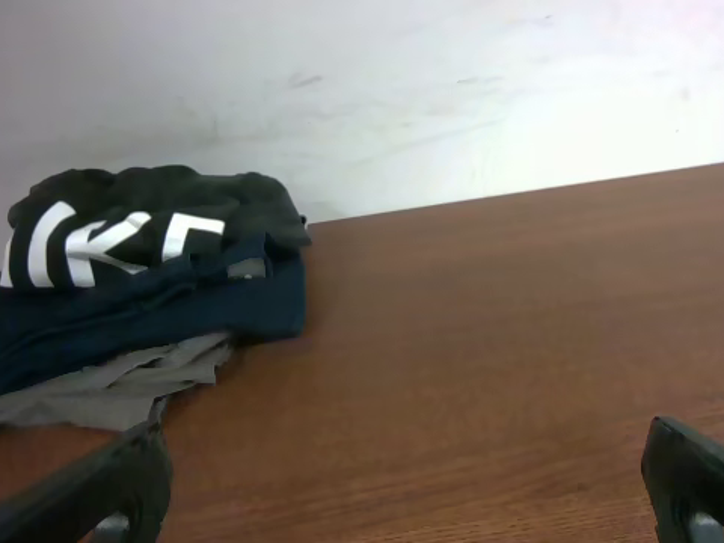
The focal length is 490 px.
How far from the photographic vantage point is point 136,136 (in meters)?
0.590

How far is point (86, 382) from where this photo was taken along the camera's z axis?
0.371m

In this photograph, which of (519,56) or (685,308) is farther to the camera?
(519,56)

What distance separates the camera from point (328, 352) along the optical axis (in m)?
0.402

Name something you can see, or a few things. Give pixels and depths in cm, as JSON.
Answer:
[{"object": "white wall", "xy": [531, 91], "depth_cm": 55.8}]

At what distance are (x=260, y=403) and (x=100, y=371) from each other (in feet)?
0.386

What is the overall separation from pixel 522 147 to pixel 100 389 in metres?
0.505

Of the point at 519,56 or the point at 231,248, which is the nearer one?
the point at 231,248

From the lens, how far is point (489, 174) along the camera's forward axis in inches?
23.92

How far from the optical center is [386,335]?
0.408m

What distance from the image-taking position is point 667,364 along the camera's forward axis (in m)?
0.322

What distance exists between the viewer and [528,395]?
322mm

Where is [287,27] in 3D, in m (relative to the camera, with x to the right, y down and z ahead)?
(-0.078, -0.260, 0.531)

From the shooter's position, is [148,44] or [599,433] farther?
[148,44]

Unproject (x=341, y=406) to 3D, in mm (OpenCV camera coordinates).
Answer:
(-13, 95, 347)

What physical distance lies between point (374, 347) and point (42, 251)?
0.261 meters

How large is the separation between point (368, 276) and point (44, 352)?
0.269 m

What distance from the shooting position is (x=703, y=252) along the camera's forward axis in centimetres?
43.0
